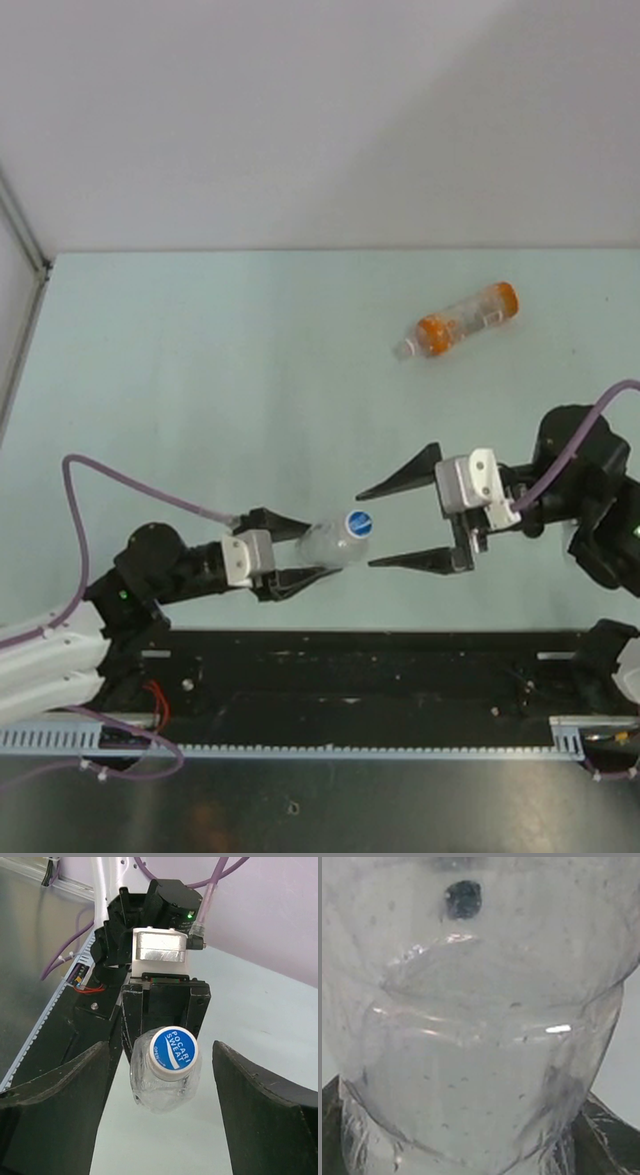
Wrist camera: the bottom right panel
Estimate depth: the point at <466, 1045>. I need it in cm.
8.2 cm
Is the point at <521, 1078> at less than 5 cm from the camera?
No
How far off is the point at <586, 1146> from whoever took this picture? I need it in cm.
10.1 cm
Let me check the distance from the point at <487, 1122> to the point at <521, 1078>. I need it in cm.
0.8 cm
how far away is the point at <416, 1128> from the camera in this shot
I need it in cm.
8.4 cm
Give me the range from the camera to the point at <505, 1128>. I need it in cm.
8.5 cm
Now find how far the point at <466, 1045> is from the point at <510, 1112>. I need it in cm.
1.1 cm
